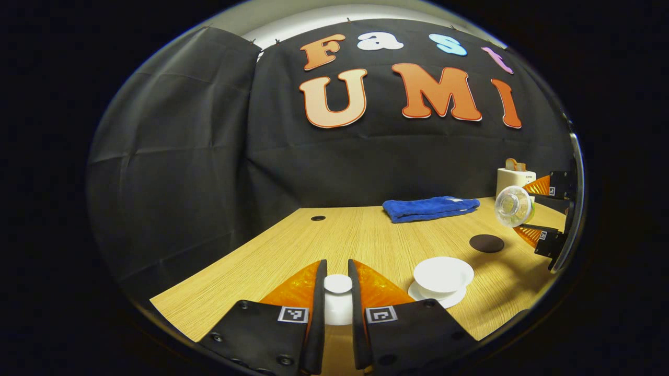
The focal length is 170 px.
### What's the distance to the surface at (248, 205) from the camera position (centimeters)? No need to be exact.
Roughly 71 centimeters.

### Please tell me the depth of the surface at (197, 148) as seen from the camera. Use centimeters. No need to be exact.
Roughly 44 centimeters.

### Along the viewing direction, how far away is the surface at (464, 241) (centimeters)? No need to be exact.
Roughly 30 centimeters.

### How much more remote from the camera is the surface at (447, 118) than the surface at (389, 258) (centimeters)? No need to be exact.
Roughly 17 centimeters.

### From the camera's point of view, is the surface at (286, 149) more than 30 centimeters away?
Yes.

### Would the surface at (452, 293) be more than 5 centimeters from the camera in this shot?
Yes.

